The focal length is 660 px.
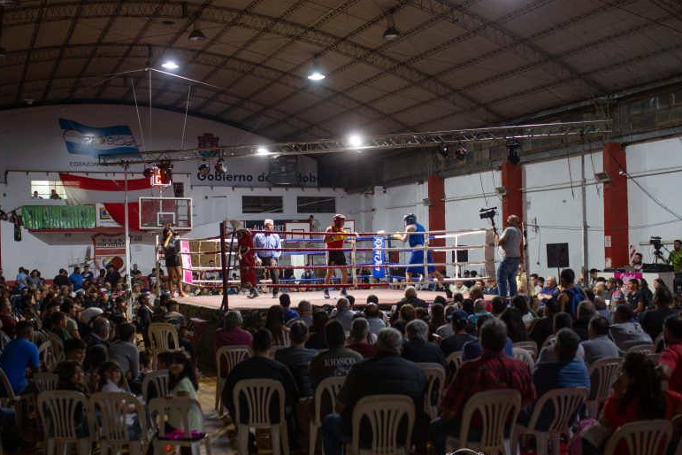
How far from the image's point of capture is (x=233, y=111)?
25575 mm

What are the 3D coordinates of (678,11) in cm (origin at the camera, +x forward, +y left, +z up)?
(1277, -644, 411)

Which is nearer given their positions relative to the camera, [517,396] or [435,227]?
[517,396]

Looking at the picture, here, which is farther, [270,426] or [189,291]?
[189,291]

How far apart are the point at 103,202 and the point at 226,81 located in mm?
6545

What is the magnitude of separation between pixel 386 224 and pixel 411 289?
18698 millimetres

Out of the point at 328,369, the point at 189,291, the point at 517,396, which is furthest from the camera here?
the point at 189,291

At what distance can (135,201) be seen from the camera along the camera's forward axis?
2414 centimetres

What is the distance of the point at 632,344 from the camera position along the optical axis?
19.0ft

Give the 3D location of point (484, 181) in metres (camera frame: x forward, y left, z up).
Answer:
(21.66, -4.69, 1.51)

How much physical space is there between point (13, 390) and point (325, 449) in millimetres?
3152

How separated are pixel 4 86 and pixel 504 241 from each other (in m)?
18.1

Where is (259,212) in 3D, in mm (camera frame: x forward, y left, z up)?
(27161, 3359, 594)

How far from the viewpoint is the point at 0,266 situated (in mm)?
22035

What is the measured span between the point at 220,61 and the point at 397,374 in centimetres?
1794

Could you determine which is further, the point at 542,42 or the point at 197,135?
the point at 197,135

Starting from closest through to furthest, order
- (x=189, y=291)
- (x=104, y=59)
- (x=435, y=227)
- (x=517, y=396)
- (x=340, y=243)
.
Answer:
(x=517, y=396), (x=340, y=243), (x=189, y=291), (x=104, y=59), (x=435, y=227)

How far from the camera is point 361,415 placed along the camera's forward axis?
12.7 ft

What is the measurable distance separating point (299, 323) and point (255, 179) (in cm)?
2245

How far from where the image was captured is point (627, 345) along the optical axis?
5814 mm

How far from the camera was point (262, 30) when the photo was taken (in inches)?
695

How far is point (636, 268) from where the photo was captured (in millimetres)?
15276

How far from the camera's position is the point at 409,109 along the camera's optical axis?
20916mm
